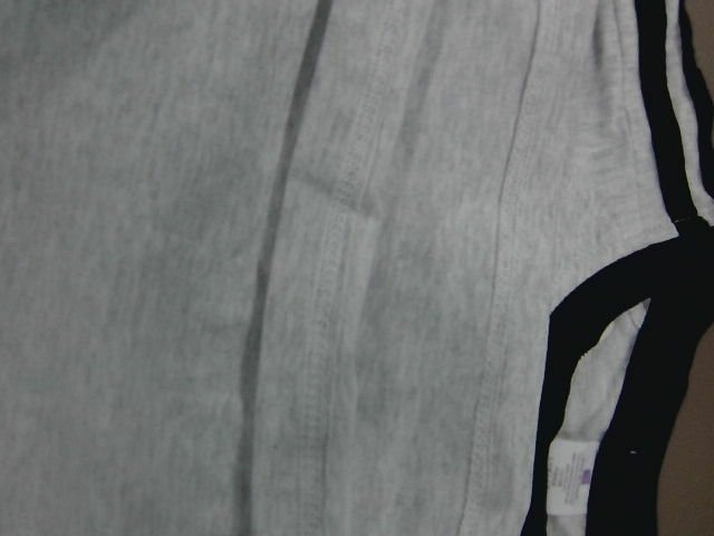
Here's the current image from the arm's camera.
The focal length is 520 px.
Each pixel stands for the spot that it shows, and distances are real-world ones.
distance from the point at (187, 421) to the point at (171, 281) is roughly thirty-nine millimetres
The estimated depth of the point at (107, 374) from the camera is one hundred thirty-five millimetres.
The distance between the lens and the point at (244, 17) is one hundred forty-seven millimetres.
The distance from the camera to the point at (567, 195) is one hundred eighty millimetres.
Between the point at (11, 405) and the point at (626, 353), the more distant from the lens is the point at (626, 353).
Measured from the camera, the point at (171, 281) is one hundred forty-one millimetres away.
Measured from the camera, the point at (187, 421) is one hundred forty-four millimetres away.
